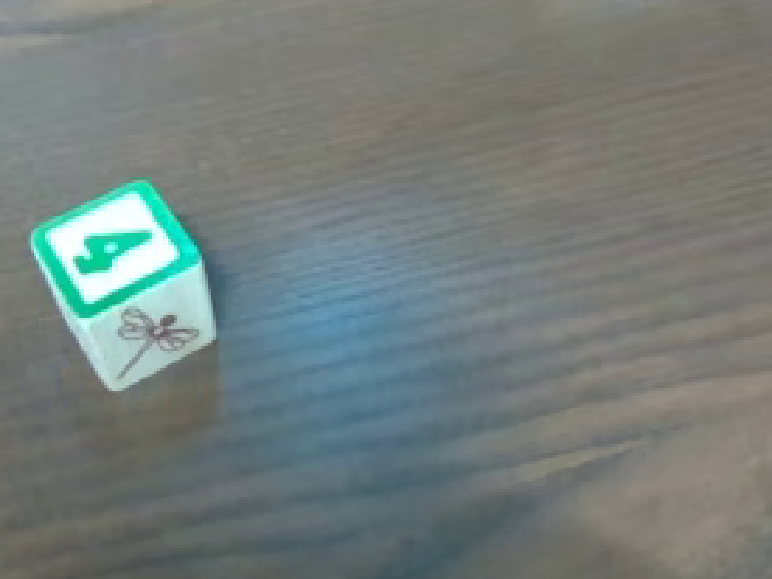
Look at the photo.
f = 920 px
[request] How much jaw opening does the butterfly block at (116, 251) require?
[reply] 3.1 cm
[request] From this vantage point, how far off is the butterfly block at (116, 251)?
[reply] 19.8 cm
